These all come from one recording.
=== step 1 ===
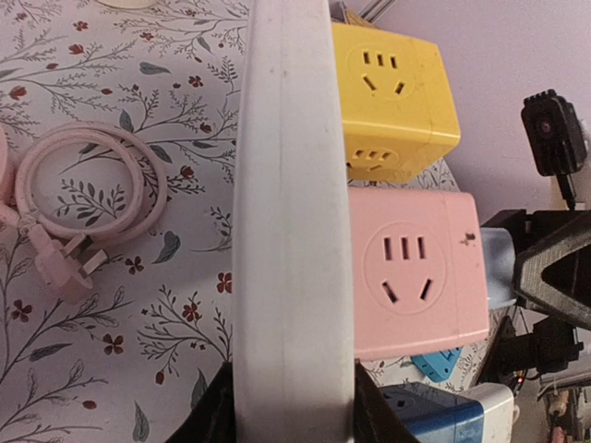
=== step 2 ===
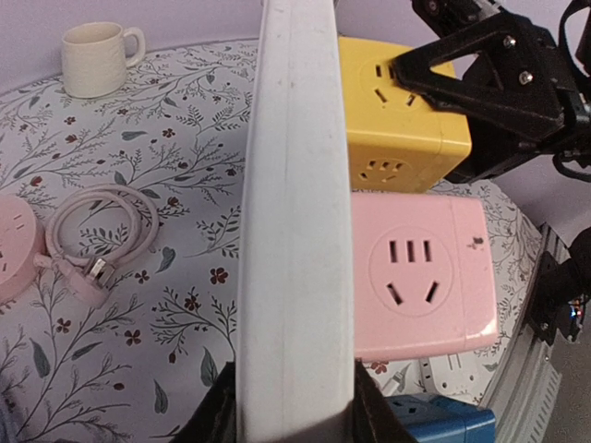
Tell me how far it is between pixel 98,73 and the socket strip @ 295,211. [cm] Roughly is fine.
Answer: 41 cm.
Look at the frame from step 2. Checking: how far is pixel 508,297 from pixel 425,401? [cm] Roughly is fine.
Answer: 35 cm.
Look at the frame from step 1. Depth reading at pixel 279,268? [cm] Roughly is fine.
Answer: 7 cm.
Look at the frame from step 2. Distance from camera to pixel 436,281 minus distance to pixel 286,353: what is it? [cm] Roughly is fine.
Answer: 3 cm.
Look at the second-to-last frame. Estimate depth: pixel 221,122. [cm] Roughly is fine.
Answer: 29 cm.
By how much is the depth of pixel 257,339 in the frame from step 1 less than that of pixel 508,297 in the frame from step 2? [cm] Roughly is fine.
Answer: 29 cm.
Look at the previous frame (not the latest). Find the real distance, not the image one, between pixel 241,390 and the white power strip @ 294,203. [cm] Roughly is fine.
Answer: 5 cm.
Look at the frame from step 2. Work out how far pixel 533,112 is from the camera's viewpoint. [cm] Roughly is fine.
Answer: 10 cm.
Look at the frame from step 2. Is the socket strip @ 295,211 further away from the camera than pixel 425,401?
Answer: No.
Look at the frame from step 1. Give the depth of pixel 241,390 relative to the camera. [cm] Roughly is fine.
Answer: 7 cm.
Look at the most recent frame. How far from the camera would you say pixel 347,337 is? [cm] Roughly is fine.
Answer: 7 cm.
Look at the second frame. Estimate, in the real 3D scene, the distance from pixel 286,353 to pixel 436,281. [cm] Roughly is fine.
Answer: 6 cm.
